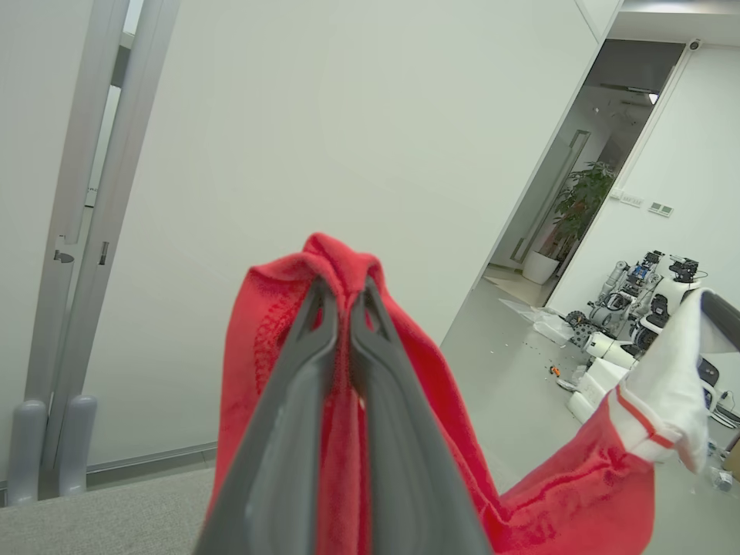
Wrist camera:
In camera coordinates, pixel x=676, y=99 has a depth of 3.051 m.
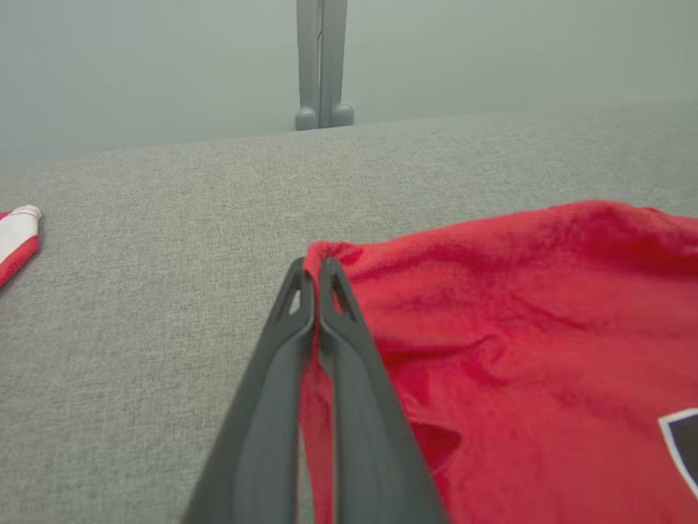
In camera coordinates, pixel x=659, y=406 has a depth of 0.159 m.
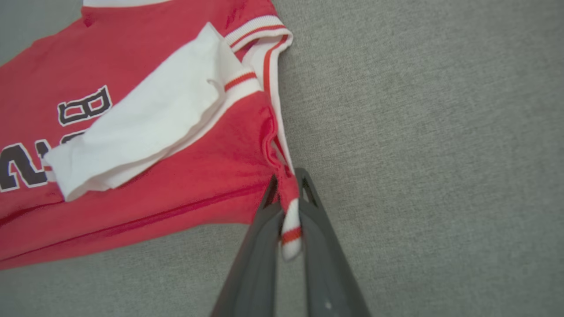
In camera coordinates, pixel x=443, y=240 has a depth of 0.108 m.
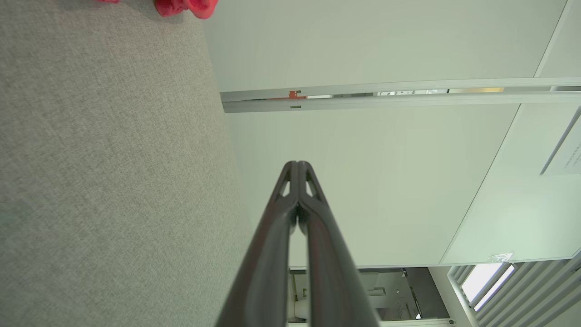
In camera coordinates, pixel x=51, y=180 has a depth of 0.123 m.
